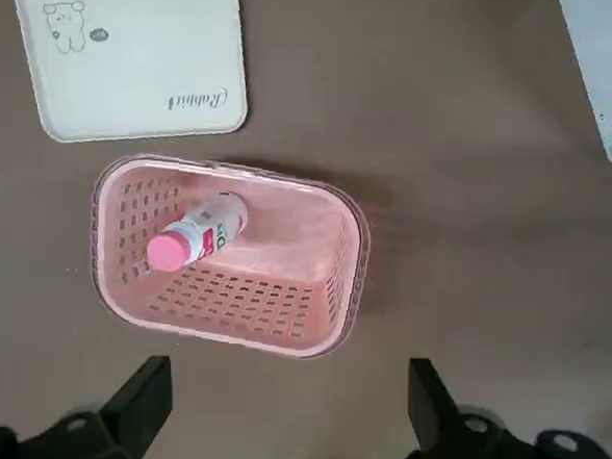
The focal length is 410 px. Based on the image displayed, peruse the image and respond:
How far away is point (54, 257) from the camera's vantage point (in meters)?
0.652

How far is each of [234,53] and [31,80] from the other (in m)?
0.303

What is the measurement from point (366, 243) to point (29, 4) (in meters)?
0.564

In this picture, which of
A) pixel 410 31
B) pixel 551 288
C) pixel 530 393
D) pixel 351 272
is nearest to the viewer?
pixel 351 272

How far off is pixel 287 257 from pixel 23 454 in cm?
50.3

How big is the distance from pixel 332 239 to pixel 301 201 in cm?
7.1

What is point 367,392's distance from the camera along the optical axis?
64.4 cm

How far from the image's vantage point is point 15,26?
0.570 m

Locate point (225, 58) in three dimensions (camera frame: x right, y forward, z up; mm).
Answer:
(-108, 545, 230)

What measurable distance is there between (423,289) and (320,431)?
30.1 cm

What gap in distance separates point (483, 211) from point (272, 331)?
13.06 inches

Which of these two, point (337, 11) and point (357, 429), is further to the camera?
point (357, 429)

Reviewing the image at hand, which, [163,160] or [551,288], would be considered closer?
[163,160]

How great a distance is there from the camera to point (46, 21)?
561 millimetres

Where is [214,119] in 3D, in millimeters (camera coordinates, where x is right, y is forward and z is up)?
(-127, 566, 154)

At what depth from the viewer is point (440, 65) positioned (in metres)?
0.520

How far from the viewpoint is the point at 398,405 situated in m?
0.643

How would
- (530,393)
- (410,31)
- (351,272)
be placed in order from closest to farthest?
(351,272) → (410,31) → (530,393)

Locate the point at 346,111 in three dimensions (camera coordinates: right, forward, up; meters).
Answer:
(0.054, 0.548, 0.160)

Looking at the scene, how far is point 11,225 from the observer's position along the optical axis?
0.647 m

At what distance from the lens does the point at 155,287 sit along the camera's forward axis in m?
0.522

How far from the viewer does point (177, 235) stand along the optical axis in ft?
1.329

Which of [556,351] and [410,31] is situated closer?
[410,31]
